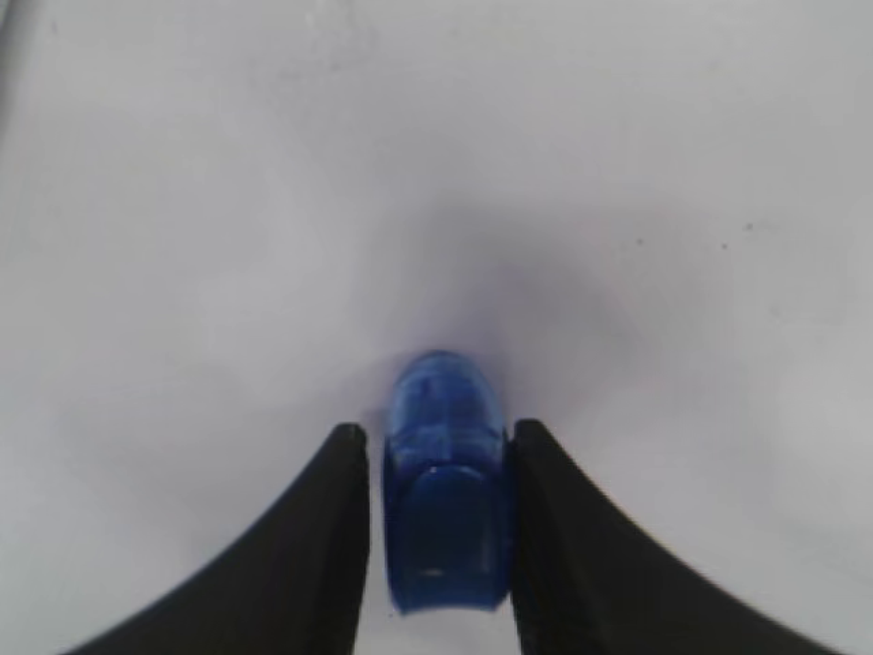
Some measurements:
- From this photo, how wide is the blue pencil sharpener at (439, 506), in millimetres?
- 19 millimetres.
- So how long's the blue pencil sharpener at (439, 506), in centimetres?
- 4.3 centimetres.
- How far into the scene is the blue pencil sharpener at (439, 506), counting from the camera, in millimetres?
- 98 millimetres.
